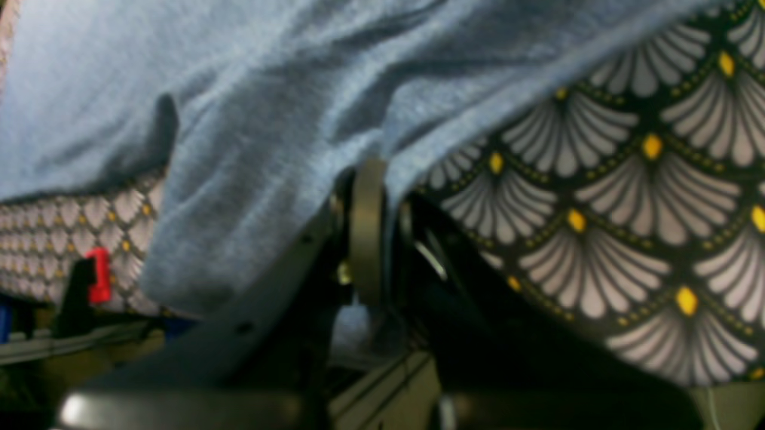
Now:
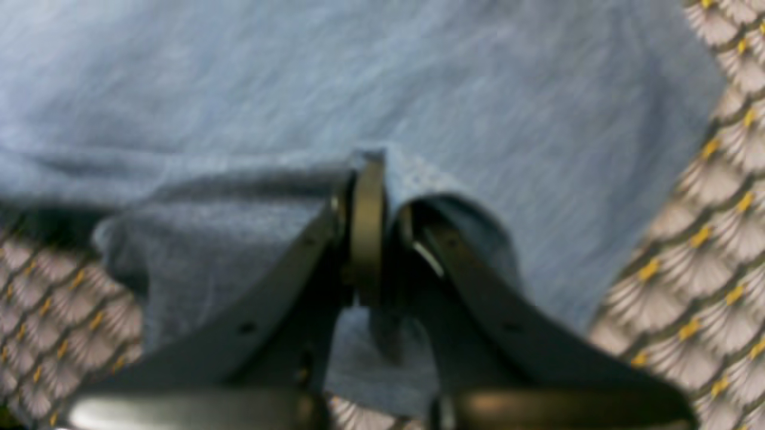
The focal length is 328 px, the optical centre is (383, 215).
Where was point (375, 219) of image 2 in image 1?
moved
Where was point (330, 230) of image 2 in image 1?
on the gripper
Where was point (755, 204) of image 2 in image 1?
out of view
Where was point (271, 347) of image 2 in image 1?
on the gripper
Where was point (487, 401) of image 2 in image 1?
on the gripper
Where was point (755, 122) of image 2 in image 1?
out of view
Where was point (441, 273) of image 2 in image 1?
on the gripper
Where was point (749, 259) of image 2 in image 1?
out of view
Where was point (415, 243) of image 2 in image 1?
on the gripper
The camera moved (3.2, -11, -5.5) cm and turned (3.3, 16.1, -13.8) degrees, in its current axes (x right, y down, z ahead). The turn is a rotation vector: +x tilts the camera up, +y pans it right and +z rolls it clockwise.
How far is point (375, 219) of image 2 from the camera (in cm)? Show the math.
Match in image 1: it moved, so can't triangulate
Depth by eye ≈ 9.0 cm
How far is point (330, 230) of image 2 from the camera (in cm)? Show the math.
Match in image 1: it moves with the camera, so can't triangulate
Depth by eye ≈ 9.1 cm
